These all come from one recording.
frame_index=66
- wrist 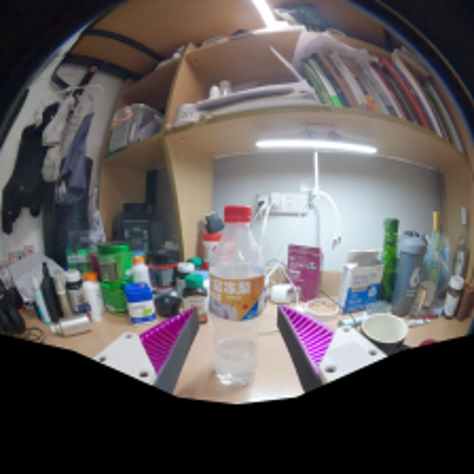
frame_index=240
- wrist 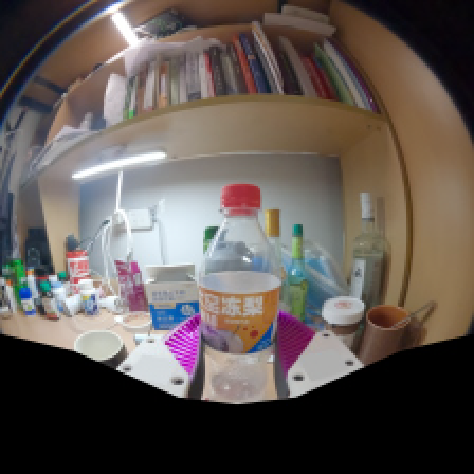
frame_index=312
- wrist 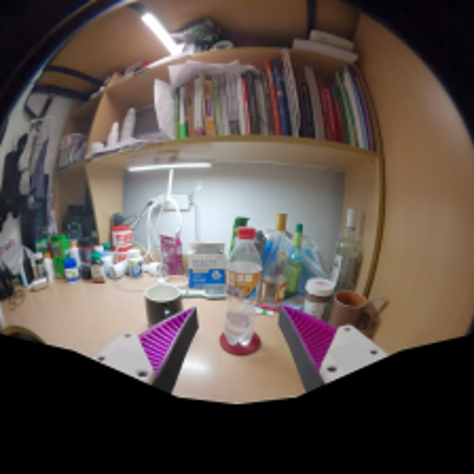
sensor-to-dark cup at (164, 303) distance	36.0 centimetres.
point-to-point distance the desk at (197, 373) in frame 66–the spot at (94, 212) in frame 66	62.1 centimetres.
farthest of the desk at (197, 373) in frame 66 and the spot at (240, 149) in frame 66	The spot at (240, 149) in frame 66.
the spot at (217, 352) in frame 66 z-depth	19.9 centimetres.
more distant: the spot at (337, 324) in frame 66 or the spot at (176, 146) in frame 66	The spot at (176, 146) in frame 66.
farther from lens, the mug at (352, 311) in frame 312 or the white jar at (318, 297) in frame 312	The white jar.
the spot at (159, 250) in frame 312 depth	79.4 centimetres.
